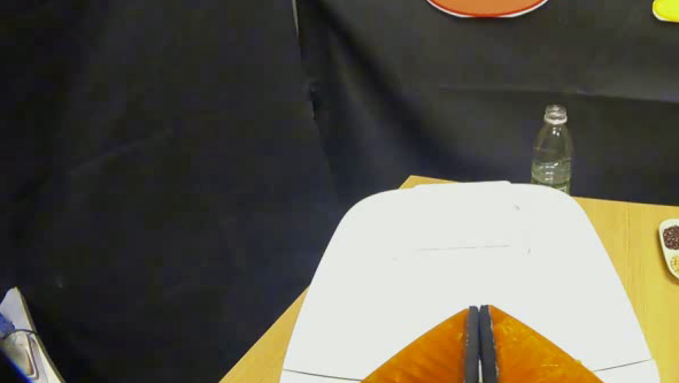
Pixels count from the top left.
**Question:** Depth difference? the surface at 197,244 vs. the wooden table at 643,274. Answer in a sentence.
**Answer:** The surface at 197,244 is 39.3 cm farther back.

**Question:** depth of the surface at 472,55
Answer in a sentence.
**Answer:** Its depth is about 61.8 cm.

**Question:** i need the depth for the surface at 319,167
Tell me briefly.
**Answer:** Approximately 87.9 cm.

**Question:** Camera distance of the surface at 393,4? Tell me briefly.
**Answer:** Somewhere near 63.7 cm.

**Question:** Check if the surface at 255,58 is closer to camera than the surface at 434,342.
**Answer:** no

